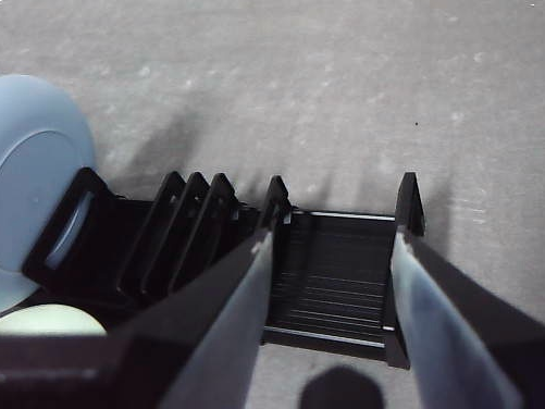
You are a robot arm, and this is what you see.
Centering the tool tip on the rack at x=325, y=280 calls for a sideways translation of 7 millimeters to the left.
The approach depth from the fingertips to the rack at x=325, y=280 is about 230 millimeters.
